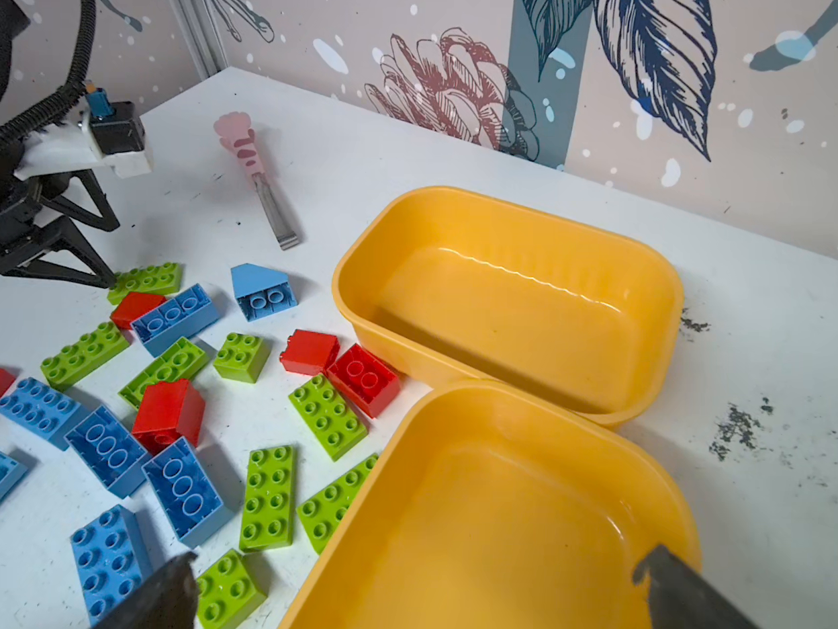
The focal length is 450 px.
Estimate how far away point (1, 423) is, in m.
0.371
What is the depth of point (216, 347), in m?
0.402
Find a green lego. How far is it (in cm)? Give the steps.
Position in the image: (320, 404)
Edges: (302, 384), (352, 447)
Size in pixels = √((352 − 302)² + (447 − 384)²) = 80 px
True size ≈ 6.3 cm
Distance = focal length × true size / size in pixels = 450 × 6.3 / 80 = 35.4 cm
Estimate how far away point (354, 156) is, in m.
0.574
